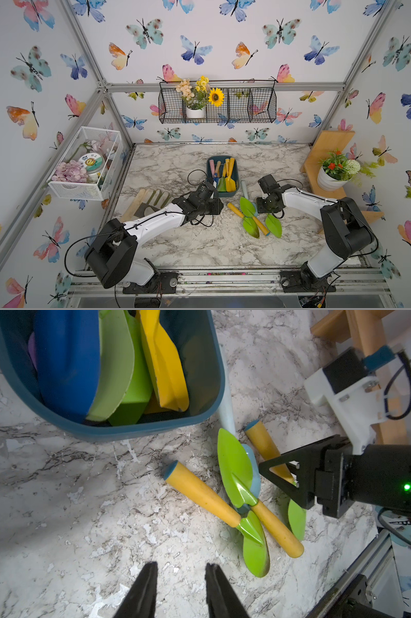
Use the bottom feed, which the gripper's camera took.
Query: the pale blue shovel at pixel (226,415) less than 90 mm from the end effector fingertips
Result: No
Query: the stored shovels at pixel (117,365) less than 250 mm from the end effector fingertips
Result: Yes
